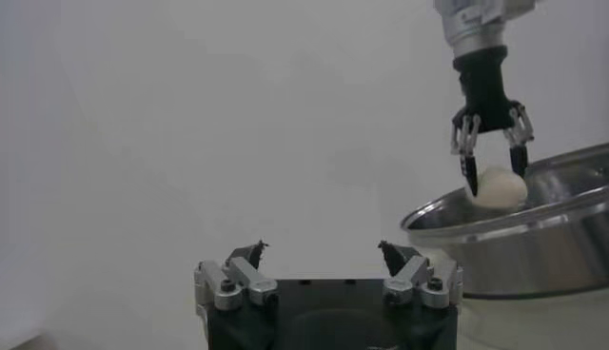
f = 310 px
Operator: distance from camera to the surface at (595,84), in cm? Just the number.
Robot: 72.4
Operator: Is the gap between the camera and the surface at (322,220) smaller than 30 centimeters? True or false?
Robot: false
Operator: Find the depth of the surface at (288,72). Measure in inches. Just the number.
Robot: 24.9
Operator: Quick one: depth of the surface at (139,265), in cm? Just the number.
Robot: 59.2
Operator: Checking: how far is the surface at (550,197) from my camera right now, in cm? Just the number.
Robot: 45.2
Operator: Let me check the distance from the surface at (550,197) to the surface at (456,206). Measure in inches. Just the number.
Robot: 5.0
